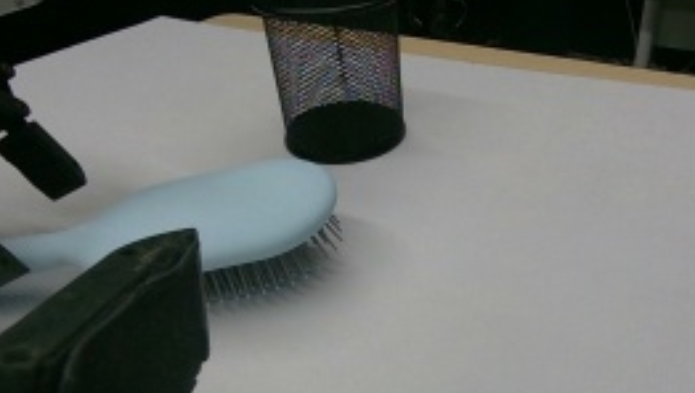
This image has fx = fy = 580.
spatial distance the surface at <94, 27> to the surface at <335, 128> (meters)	1.287
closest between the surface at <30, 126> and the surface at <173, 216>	surface at <173, 216>
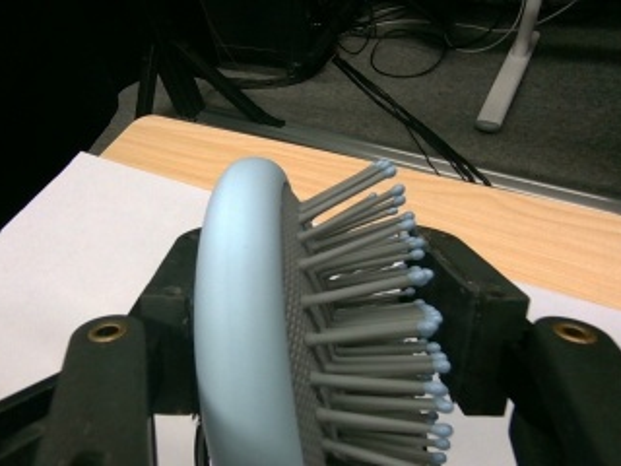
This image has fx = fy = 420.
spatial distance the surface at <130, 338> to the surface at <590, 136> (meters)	1.451
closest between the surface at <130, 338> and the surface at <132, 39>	surface at <130, 338>
